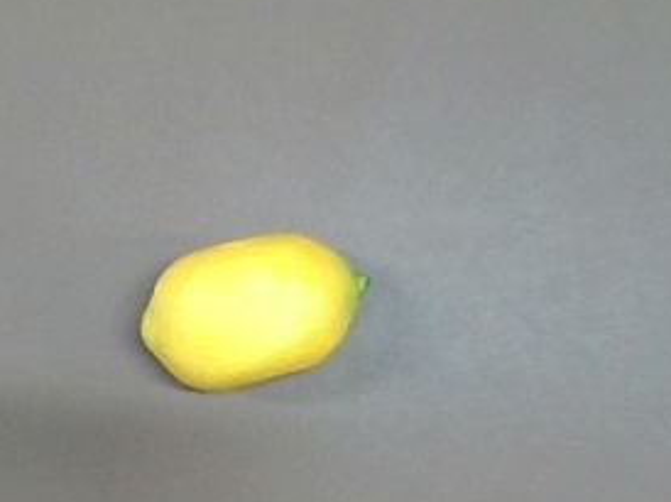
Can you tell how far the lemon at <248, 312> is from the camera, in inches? 14.1 inches
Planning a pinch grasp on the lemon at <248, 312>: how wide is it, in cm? 5.5 centimetres
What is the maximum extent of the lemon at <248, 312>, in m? 0.091 metres
